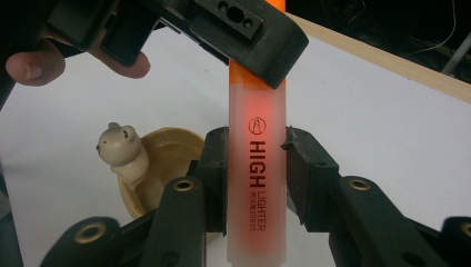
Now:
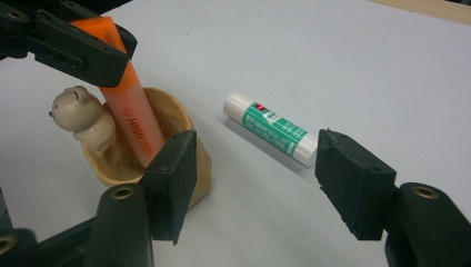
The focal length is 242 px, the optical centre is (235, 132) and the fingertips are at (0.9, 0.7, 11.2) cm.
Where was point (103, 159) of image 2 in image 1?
[135, 193]
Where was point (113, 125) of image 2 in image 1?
[148, 163]
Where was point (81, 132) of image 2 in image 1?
[120, 167]
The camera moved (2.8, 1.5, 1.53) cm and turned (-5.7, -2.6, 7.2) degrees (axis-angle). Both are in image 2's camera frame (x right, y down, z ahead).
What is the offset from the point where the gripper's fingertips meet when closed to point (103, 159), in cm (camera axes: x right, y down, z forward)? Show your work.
In image 1: (135, 193)
Lens distortion: small
Corrected for the turn = (135, 193) rotated by (5.7, 2.6, -7.2) degrees = (156, 178)
Parallax in x = 156 - 103 = 53 px
Pixels from centre = 156 - 235 = -79 px
Depth = (focal length * move right - pixels from centre * move ahead) / parallax = (242 * 2.8 - (-79) * 1.53) / 53 = (677.6 - (-120.87)) / 53 = 798.47 / 53 = 15.1 cm
Right of the camera = (x - centre x) * depth / focal length = (103 - 235) * 15.1 / 242 = -8.2 cm
Down from the camera = (y - centre y) * depth / focal length = (159 - 132) * 15.1 / 242 = 1.7 cm
From the fingertips = (right, down, depth) - fingertips = (-8.2, 1.7, 15.1) - (0.9, 0.7, 11.2) = (-9.1, 1.0, 3.9) cm
If I closed now, would that point be between the fingertips? no
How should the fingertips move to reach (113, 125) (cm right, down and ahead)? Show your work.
In image 1: (148, 163)
Lens distortion: small
Corrected for the turn = (148, 163) rotated by (5.7, 2.6, -7.2) degrees = (164, 148)
Parallax in x = 164 - 113 = 51 px
Pixels from centre = 164 - 235 = -71 px
Depth = (focal length * move right - pixels from centre * move ahead) / parallax = (242 * 2.8 - (-71) * 1.53) / 51 = (677.6 - (-108.63)) / 51 = 786.23 / 51 = 15.4 cm
Right of the camera = (x - centre x) * depth / focal length = (113 - 235) * 15.4 / 242 = -7.8 cm
Down from the camera = (y - centre y) * depth / focal length = (125 - 132) * 15.4 / 242 = -0.4 cm
From the fingertips = (right, down, depth) - fingertips = (-7.8, -0.4, 15.4) - (0.9, 0.7, 11.2) = (-8.7, -1.1, 4.2) cm
If I closed now, would that point be between the fingertips? no
